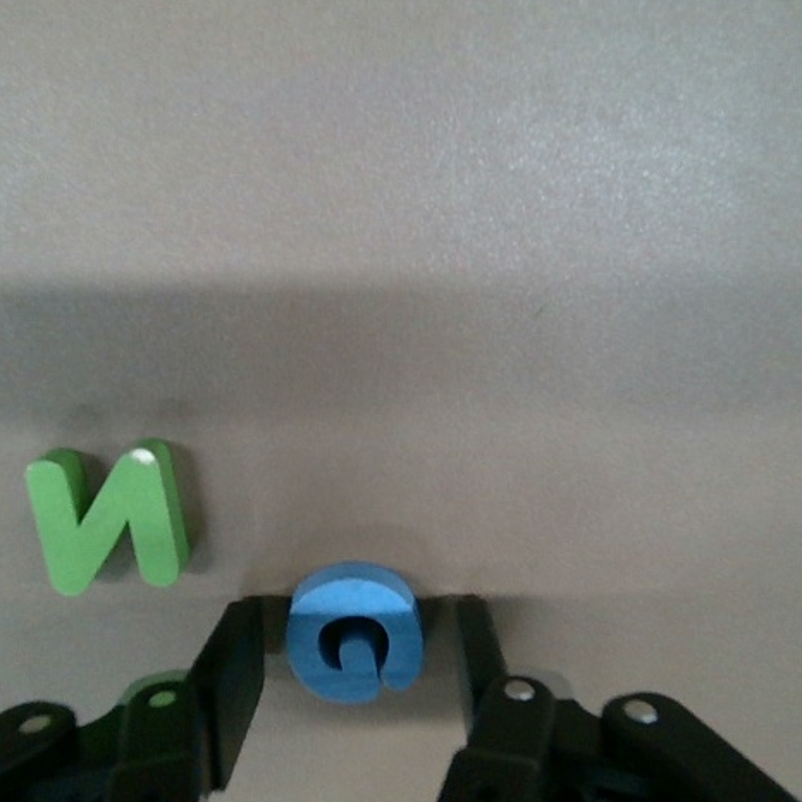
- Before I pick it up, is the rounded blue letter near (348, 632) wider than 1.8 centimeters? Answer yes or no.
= yes
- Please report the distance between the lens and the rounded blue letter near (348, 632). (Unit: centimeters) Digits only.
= 15.0
